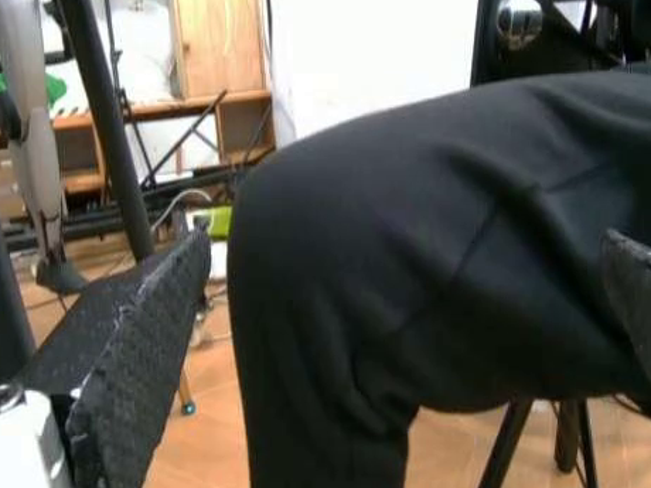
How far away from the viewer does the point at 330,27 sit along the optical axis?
1.45 meters

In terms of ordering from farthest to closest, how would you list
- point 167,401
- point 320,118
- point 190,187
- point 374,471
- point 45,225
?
point 190,187
point 320,118
point 45,225
point 374,471
point 167,401

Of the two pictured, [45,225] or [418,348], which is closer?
[418,348]

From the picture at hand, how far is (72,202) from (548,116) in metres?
2.31

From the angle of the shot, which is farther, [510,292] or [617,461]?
[617,461]

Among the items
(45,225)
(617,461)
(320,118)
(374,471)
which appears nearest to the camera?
(374,471)

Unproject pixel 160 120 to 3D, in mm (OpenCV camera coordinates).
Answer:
(-793, -446, 2252)

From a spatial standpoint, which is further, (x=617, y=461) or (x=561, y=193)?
(x=617, y=461)

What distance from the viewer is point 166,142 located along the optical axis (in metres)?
2.26

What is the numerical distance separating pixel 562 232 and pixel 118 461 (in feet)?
0.98

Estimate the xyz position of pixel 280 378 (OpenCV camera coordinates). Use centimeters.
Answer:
(-3.3, 7.5, 34.8)

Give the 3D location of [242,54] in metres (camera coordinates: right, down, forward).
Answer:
(-0.397, -0.685, 2.221)

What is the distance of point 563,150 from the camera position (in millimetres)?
315

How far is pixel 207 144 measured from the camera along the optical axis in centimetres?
228.2

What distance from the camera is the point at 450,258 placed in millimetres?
310

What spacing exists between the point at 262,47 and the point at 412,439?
1.69m

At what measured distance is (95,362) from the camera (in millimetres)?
76

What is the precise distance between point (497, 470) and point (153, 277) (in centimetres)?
72.8

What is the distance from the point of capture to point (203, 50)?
2158 millimetres

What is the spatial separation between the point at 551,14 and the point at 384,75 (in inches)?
24.19

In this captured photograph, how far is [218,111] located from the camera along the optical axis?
7.417 feet

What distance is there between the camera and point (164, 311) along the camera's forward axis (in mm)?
98

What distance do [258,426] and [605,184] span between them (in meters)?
0.29
